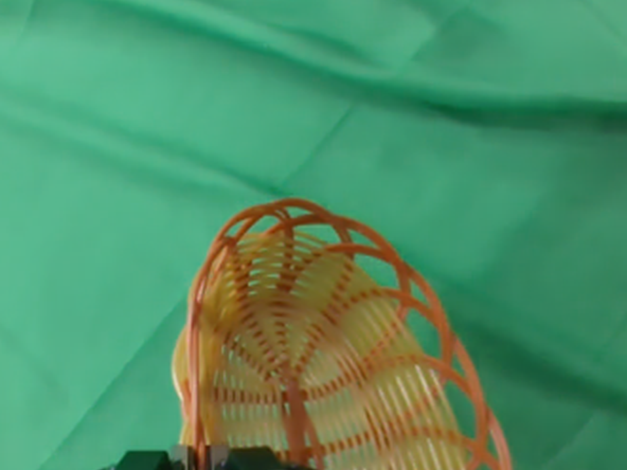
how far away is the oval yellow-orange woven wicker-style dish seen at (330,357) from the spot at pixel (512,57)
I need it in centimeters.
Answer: 21.2
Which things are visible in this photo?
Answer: A woven basket, a green cloth and the dark tips of what appears to be a gripper are visible.
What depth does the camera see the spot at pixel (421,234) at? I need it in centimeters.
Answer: 41.6
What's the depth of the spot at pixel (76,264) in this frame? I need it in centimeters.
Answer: 46.1
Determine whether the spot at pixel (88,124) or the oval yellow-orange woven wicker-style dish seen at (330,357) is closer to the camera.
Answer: oval yellow-orange woven wicker-style dish seen at (330,357)
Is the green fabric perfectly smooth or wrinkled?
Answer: Wrinkled, with visible creases.
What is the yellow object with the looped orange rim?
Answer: It is a woven wicker-style basket.
